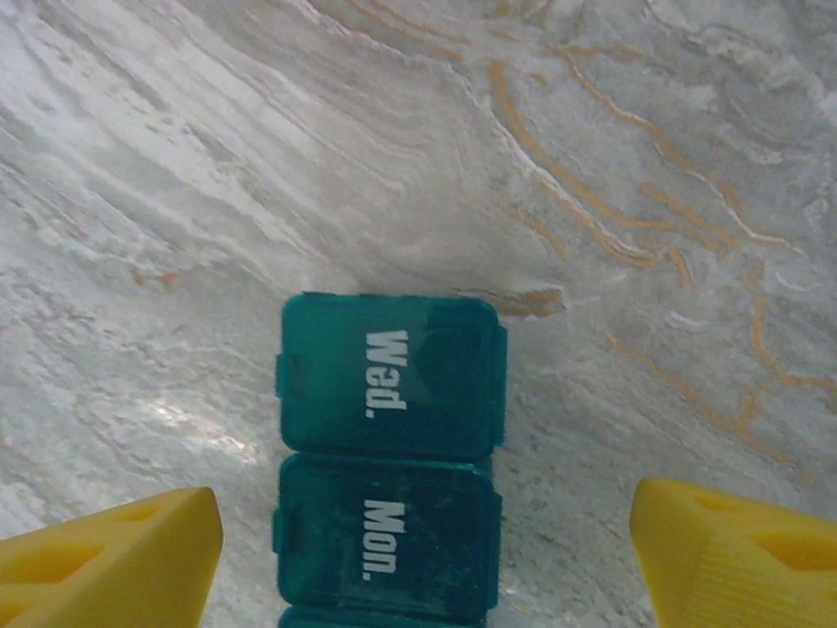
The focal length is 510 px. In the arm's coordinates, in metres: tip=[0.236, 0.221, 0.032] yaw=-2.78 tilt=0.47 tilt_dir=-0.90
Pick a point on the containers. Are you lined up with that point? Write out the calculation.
Containers: at (389, 431)
Going straight down, the gripper lands at: (426, 508)
Gap right in the picture ≈ -0.005 m
Gap up in the picture ≈ 0.015 m
Picture right, in the arm's axes = (cos(yaw), sin(yaw)) = (cos(-2.78), sin(-2.78)) = (-0.935, -0.354)
Picture up, in the arm's axes = (-sin(yaw), cos(yaw)) = (0.354, -0.935)
Move = gap right · picture right + gap up · picture up = -0.005 · (-0.935, -0.354) + 0.015 · (0.354, -0.935) = (0.010, -0.012) m
New position = tip + move = (0.236, 0.221) + (0.010, -0.012) = (0.246, 0.209) m
Distance to move = √(0.010² + (-0.012)²) = 0.016 m
Lined up (within 0.02 m)? 0.016 < 0.02, so yes
